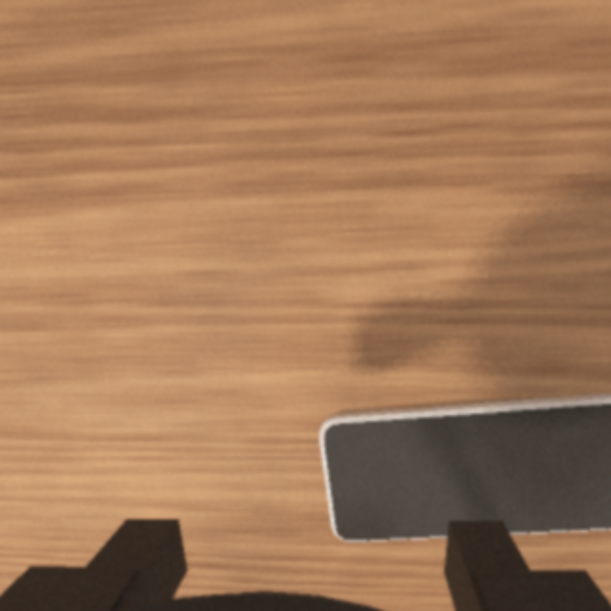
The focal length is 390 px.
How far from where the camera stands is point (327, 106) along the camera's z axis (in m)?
0.17

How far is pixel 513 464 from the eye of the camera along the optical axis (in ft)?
0.53

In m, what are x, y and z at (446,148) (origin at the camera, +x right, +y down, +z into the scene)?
(0.057, -0.056, 0.162)

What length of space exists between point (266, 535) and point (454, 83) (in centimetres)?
22.5

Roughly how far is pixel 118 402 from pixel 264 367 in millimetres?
78

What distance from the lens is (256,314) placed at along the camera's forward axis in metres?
0.18

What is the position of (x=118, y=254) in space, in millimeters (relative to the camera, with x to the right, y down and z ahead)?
(-80, -16, 189)

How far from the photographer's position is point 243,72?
17.2cm

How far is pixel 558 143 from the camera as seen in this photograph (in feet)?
0.51

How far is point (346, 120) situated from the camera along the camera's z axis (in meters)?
0.17

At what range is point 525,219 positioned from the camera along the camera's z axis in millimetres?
159

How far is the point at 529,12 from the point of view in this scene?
0.15 m
